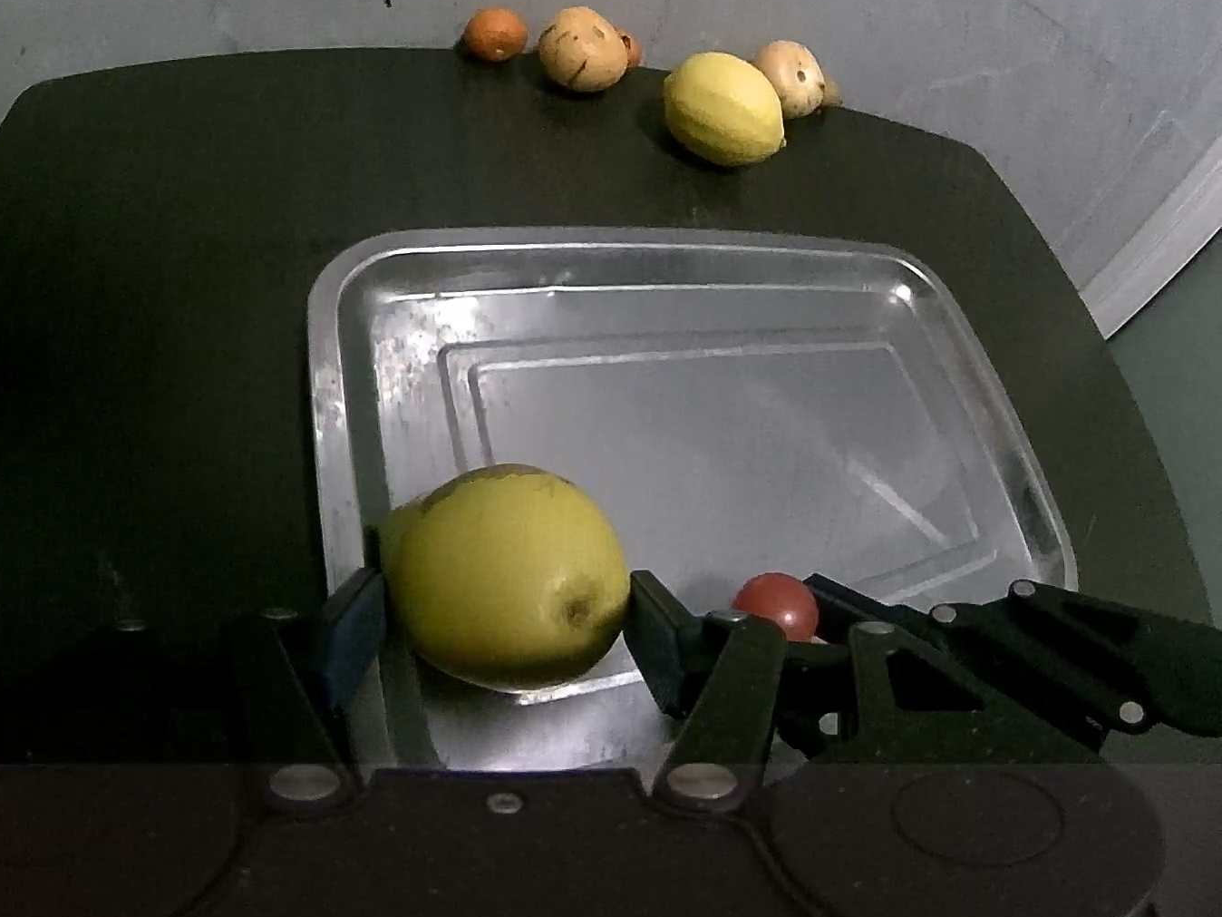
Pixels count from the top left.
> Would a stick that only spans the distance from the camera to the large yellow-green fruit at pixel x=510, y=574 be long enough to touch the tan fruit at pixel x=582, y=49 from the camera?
no
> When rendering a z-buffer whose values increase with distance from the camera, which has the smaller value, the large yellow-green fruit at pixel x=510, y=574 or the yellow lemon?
the large yellow-green fruit
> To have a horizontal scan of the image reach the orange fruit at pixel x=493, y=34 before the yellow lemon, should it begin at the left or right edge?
left
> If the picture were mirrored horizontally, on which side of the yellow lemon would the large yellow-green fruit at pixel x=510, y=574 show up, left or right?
right
